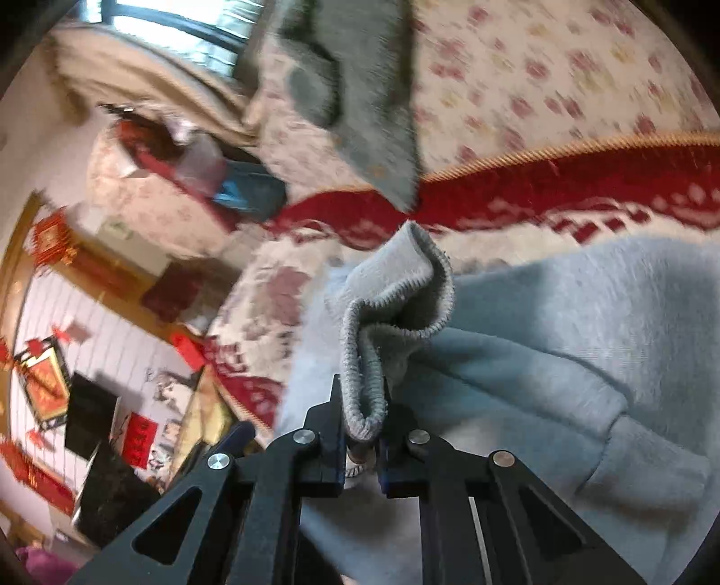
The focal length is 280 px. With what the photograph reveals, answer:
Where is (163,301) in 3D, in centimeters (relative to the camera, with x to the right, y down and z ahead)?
(-102.3, -4.4, 121.5)

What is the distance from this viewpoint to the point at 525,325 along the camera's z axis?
6.32 inches

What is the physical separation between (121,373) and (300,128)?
6.257 ft

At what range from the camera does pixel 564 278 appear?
156 mm

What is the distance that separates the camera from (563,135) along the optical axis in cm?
19.8

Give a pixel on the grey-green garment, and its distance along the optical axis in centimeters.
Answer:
[360, 90], 32.6 centimeters

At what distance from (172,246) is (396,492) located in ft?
5.857

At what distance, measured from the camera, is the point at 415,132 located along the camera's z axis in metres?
0.354

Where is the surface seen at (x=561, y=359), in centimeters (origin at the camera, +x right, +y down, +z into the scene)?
(12.0, 2.9, 12.8)

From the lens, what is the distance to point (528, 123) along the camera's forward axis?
222mm

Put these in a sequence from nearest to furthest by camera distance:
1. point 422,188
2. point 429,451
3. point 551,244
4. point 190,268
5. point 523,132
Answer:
point 429,451 < point 551,244 < point 523,132 < point 422,188 < point 190,268

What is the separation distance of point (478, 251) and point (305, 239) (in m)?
0.389

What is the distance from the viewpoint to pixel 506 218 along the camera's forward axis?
11.07 inches

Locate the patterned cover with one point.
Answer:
[562,189]

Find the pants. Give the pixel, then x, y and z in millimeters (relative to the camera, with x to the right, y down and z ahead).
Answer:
(540,315), at (124, 4, 157)

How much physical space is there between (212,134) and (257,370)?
0.841m

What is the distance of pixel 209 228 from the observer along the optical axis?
131.2 cm

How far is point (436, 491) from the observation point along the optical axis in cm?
5.8

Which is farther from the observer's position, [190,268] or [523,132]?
[190,268]

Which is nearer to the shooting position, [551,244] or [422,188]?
[551,244]
